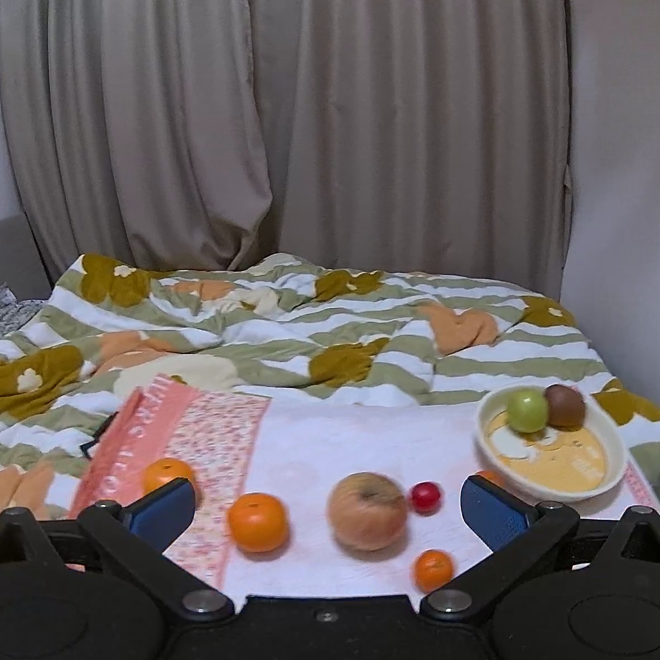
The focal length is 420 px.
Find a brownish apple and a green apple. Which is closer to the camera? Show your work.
Brownish apple: at (369, 512), depth ≈ 33.1 cm
Green apple: at (528, 410), depth ≈ 45.3 cm
Compare the depths: 33.1 < 45.3
Answer: brownish apple
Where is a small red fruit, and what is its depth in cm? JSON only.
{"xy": [425, 497], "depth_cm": 38.8}
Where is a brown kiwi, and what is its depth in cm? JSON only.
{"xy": [565, 406], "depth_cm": 46.3}
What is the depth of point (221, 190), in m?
1.275
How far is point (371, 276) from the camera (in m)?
1.369
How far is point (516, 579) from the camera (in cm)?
6.7
